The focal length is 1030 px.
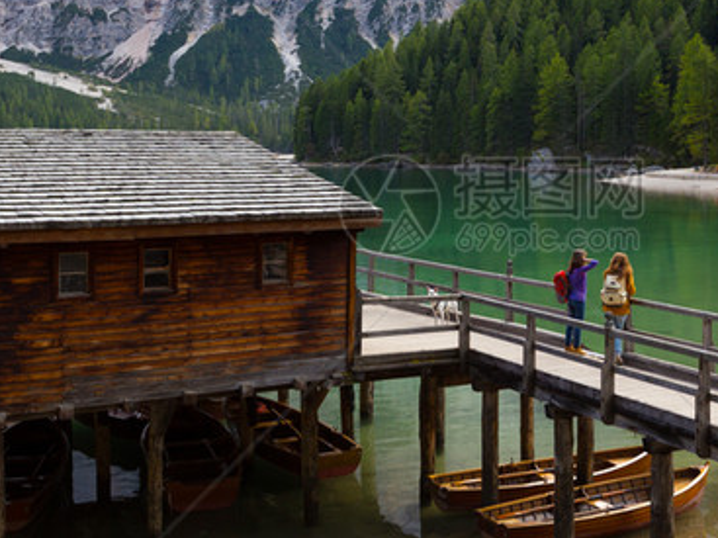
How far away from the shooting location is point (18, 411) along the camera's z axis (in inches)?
716

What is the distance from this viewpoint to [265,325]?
19368 millimetres

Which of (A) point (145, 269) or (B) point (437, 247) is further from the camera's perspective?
(B) point (437, 247)

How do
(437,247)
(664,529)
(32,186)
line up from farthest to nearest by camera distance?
(437,247)
(32,186)
(664,529)

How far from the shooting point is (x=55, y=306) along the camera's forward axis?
18318 millimetres

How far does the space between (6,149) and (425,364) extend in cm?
884

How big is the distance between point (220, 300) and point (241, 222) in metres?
1.65

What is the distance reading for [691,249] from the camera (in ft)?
195

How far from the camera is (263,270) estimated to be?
63.3ft

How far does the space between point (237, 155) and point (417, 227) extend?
54748 millimetres

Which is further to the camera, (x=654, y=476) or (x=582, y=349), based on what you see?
(x=582, y=349)

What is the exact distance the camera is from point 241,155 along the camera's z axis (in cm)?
2148

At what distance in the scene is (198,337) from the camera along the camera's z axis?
62.5ft

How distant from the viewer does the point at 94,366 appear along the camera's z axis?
1859 centimetres

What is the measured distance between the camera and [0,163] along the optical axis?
19491mm

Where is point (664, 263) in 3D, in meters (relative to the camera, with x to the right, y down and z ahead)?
(16.32, -0.29, 53.79)

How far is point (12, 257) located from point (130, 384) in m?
2.91

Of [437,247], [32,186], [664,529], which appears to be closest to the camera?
[664,529]

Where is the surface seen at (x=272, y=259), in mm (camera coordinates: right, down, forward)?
(-1537, -199, 19404)

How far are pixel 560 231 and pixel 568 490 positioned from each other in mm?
58527

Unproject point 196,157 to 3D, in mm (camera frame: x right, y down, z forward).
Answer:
(-3175, -2242, 21059)

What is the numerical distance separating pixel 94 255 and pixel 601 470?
10.9 metres
